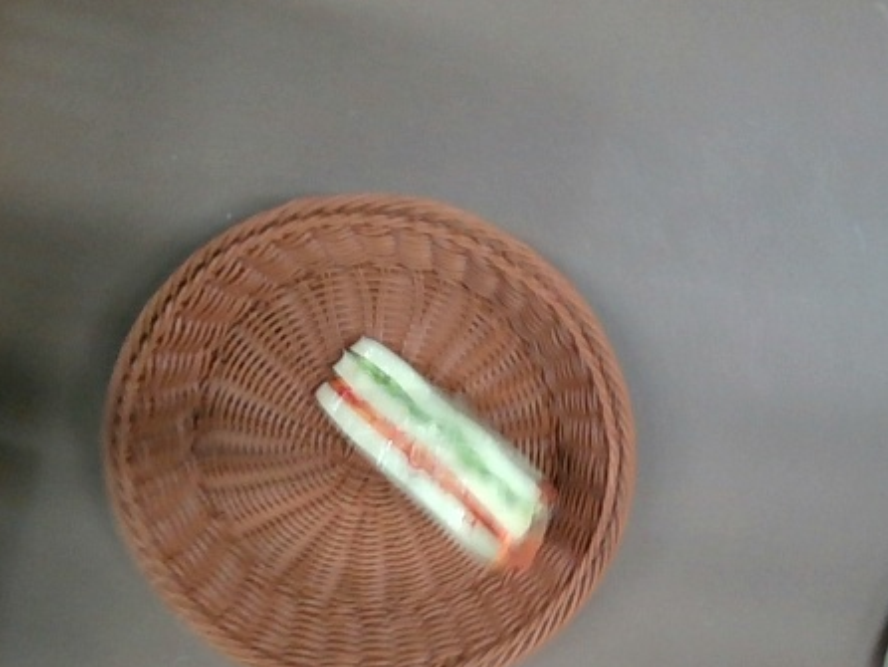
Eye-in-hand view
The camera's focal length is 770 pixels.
Longest visible extent of the sandwich @ (435, 450)?
A. 15.0 centimeters
B. 8.8 centimeters
A
For a two-finger grasp, how wide is the sandwich @ (435, 450)?
A. 21.3 centimeters
B. 10.6 centimeters
C. 5.2 centimeters
C
At what distance from the camera does the round reddish-brown basket @ (223, 554) appear?
A. 24.8 centimeters
B. 47.6 centimeters
B
